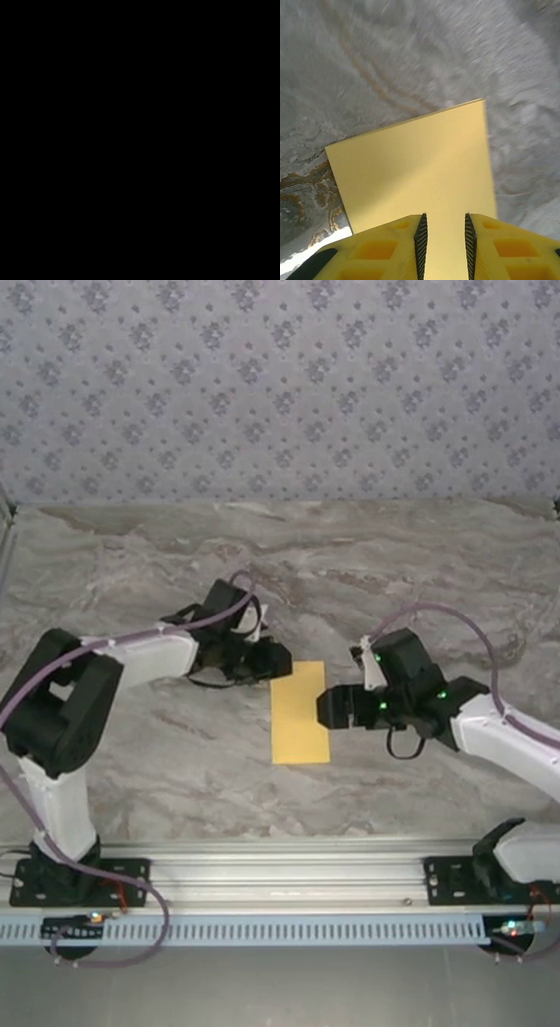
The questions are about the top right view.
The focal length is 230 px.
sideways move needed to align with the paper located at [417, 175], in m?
Left 0.015 metres
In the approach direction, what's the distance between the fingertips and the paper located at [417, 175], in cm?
3.3 centimetres
